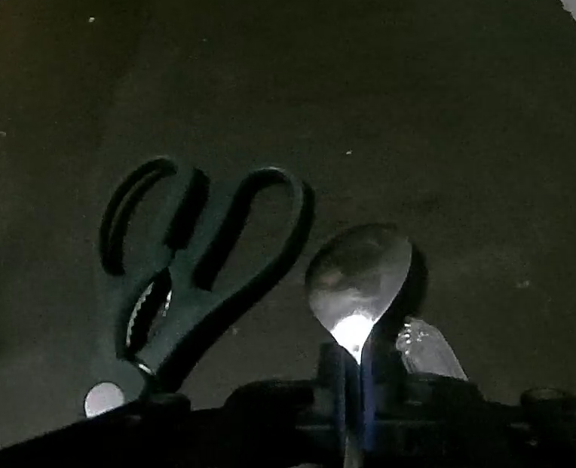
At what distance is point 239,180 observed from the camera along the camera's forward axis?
0.233 m

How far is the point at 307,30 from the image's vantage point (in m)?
0.308

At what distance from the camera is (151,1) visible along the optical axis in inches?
14.75

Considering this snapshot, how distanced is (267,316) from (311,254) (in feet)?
0.098

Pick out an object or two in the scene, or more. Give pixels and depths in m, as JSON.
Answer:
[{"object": "steel spoon", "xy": [360, 270], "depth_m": 0.189}, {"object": "black table", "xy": [344, 60], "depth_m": 0.283}]

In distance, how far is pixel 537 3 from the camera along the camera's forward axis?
0.294m

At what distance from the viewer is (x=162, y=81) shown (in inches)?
11.87

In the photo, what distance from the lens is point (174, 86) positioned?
295 mm

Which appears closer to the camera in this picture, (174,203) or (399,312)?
(399,312)

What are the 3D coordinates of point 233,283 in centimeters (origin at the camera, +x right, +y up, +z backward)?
(-2.0, -1.8, -19.9)

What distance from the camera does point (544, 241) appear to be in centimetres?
19.2

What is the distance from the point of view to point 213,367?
0.612ft

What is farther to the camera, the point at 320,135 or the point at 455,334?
the point at 320,135

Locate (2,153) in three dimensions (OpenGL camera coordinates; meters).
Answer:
(-0.166, 0.045, -0.293)

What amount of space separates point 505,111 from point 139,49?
0.730 feet

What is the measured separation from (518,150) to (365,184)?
68 millimetres

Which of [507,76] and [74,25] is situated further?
[74,25]

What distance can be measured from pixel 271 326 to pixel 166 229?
0.063 meters
